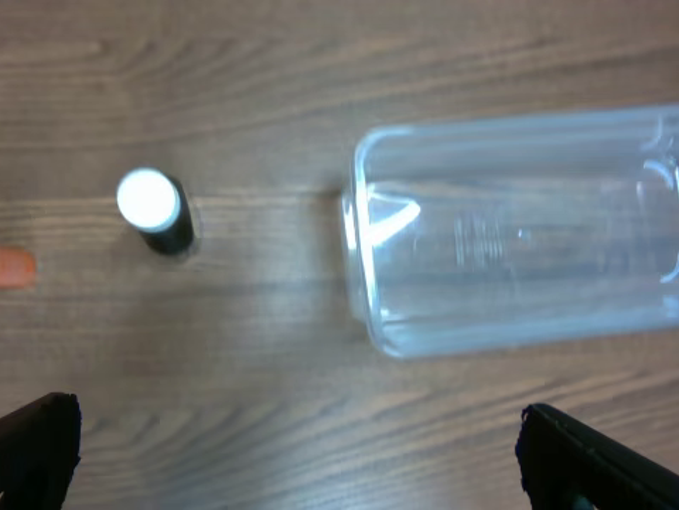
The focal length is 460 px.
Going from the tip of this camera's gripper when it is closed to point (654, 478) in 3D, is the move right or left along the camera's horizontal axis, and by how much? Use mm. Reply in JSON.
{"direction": "right", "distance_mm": 54}

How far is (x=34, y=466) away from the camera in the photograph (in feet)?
0.248

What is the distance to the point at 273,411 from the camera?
34.2 centimetres

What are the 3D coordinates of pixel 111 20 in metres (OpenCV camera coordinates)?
(-0.176, -0.180, 0.336)

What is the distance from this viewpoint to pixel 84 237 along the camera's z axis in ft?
1.059

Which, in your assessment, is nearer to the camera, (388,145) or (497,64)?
(388,145)

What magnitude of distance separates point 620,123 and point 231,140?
12.81 inches

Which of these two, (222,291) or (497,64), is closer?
(222,291)

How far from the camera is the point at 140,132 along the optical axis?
0.336 m

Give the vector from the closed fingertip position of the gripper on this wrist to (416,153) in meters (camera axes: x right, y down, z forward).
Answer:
(0.062, -0.104, 0.231)

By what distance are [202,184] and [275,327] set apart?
0.399ft

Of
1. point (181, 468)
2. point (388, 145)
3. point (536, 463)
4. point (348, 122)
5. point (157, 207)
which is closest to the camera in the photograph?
point (536, 463)

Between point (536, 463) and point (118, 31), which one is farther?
point (118, 31)

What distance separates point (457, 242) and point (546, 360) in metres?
0.120

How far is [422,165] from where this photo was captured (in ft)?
1.199

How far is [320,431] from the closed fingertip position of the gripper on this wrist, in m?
0.272

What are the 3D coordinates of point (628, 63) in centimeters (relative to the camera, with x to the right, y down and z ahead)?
(24.9, -16.6, 41.9)

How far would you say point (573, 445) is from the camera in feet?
0.265

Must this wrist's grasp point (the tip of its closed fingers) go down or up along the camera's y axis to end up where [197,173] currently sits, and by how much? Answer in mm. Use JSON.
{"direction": "up", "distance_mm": 96}

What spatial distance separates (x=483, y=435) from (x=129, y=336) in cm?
28.3

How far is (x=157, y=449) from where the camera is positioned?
1.062 feet

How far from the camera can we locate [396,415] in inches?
14.16

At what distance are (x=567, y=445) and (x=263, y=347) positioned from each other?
281 millimetres

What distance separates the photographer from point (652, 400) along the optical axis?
1.323 ft

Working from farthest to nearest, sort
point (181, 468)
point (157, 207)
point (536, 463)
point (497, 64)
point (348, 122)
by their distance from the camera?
point (497, 64) → point (348, 122) → point (181, 468) → point (157, 207) → point (536, 463)

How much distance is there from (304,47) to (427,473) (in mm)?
348

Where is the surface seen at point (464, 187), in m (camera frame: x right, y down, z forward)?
(0.100, -0.055, 0.382)
